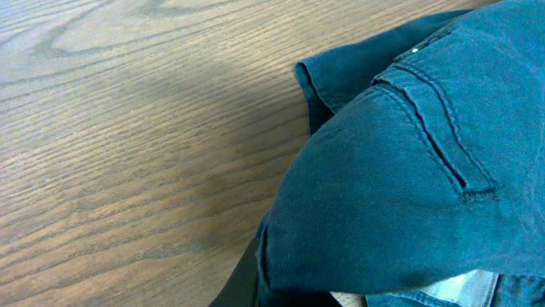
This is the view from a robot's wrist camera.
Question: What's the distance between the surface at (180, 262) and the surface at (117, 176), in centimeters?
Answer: 8.7

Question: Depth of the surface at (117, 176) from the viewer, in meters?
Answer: 0.217

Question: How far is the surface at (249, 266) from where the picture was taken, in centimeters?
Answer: 7.3

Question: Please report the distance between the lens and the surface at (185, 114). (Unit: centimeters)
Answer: 23.6

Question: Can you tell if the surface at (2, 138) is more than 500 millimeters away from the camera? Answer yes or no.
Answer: No

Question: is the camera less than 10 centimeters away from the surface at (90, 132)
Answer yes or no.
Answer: No

